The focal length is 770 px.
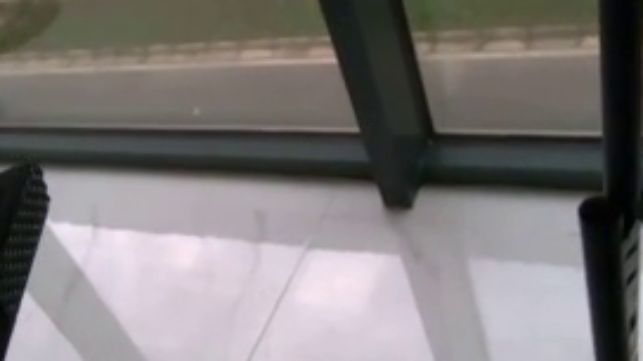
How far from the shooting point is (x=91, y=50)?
5.016 feet

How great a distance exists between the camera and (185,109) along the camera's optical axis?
5.014 feet

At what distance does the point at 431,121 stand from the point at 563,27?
0.843 ft

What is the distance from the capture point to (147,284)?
1288 mm

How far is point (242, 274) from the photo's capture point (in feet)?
4.10

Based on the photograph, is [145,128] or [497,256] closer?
[497,256]

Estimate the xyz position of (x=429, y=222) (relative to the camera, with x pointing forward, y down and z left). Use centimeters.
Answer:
(119.4, 6.6, -16.0)

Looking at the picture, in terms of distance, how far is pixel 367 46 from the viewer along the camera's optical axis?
3.642 ft

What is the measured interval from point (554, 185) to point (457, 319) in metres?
0.28

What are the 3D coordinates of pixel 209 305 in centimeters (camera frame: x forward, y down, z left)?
(122.3, 20.1, 18.2)

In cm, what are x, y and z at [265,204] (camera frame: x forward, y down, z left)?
(133.1, 4.2, 9.9)

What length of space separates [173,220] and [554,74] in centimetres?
68.0

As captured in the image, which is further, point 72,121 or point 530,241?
point 72,121

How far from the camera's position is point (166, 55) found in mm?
1460

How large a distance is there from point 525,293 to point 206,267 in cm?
51.1

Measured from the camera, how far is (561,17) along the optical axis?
1.15 metres

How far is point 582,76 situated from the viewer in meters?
1.19

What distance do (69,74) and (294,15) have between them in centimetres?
56.4

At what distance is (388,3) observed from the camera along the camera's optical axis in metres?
1.14

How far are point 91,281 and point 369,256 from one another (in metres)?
0.50

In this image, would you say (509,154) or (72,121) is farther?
(72,121)
